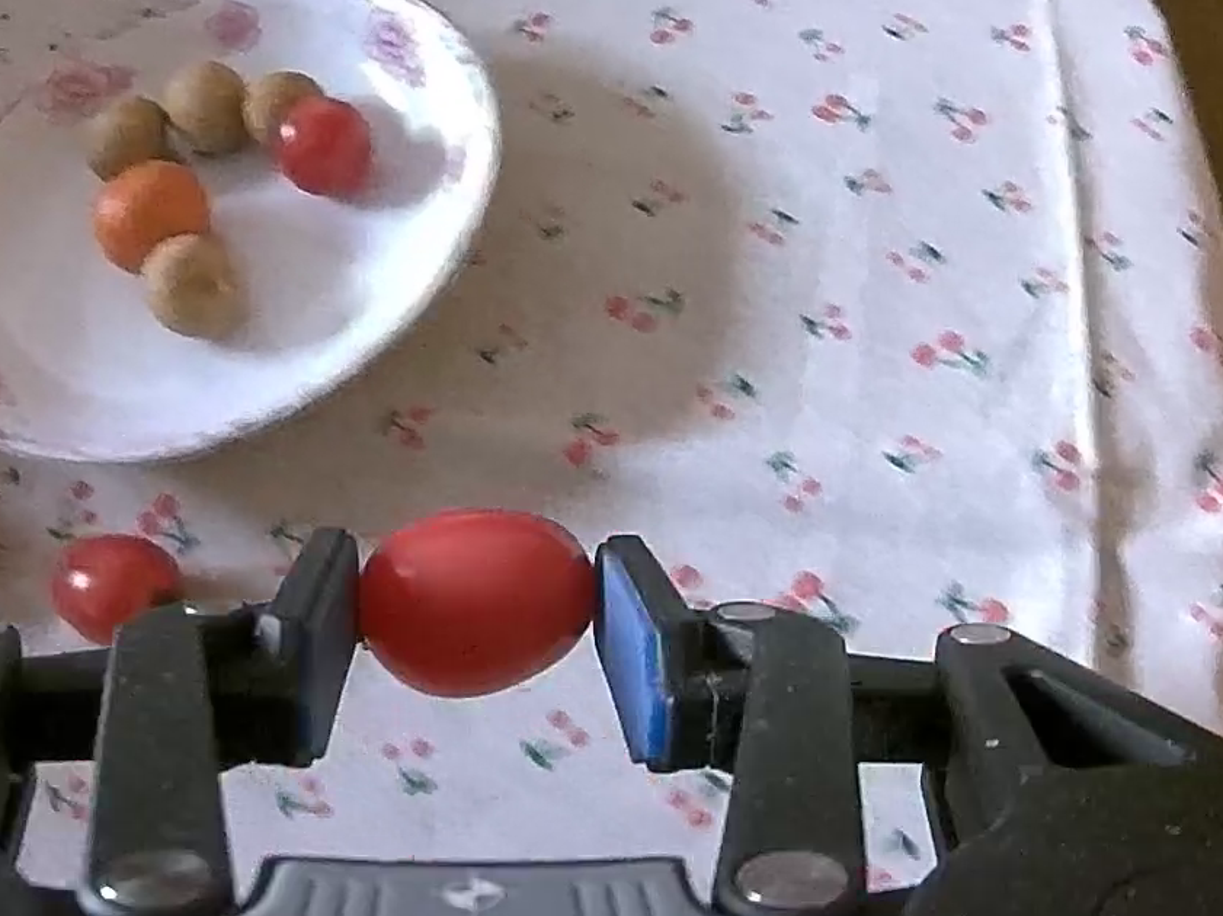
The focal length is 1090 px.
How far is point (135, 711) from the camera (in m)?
0.077
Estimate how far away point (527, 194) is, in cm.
31.1
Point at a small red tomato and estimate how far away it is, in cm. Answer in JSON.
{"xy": [109, 579], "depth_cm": 23.5}
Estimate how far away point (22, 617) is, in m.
0.259
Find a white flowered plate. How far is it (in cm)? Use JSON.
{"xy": [37, 342], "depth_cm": 30.1}
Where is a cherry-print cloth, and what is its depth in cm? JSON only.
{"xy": [844, 290], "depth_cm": 26.9}
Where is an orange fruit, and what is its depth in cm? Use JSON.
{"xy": [150, 205], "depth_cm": 29.4}
